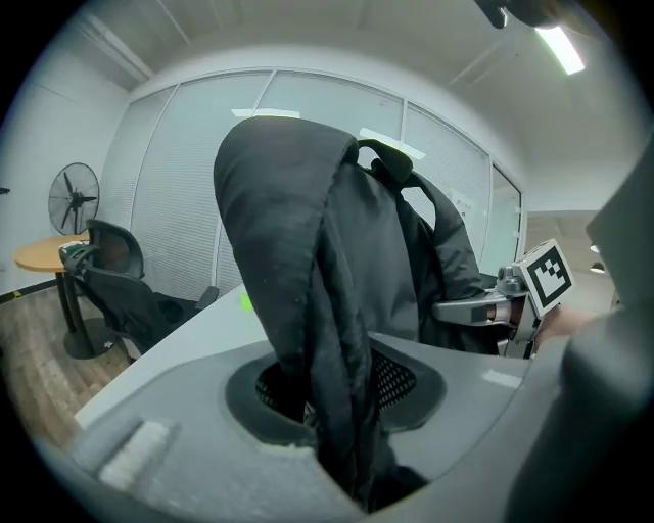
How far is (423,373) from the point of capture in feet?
0.178

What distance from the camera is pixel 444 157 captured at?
941 millimetres

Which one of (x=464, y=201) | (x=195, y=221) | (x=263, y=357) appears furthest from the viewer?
(x=464, y=201)

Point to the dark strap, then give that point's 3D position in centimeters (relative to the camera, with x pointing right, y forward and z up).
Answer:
(328, 347), at (0.0, 7.6, -4.8)

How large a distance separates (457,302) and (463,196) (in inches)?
54.84

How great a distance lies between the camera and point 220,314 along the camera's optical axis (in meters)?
0.473

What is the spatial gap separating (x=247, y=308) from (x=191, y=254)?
30.80 inches

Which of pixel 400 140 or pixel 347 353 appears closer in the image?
pixel 347 353

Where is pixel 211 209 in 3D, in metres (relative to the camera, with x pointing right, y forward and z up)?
(-0.802, 0.872, 0.331)

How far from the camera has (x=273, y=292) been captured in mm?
76

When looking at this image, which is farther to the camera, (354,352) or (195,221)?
(195,221)

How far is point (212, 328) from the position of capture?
0.384 m

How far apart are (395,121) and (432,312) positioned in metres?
1.369

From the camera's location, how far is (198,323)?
380mm

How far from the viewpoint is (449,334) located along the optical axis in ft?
0.545

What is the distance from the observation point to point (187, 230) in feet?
2.866

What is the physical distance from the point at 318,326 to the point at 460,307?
7.14 inches

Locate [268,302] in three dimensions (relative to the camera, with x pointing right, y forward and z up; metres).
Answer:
(-0.033, 0.077, -0.024)
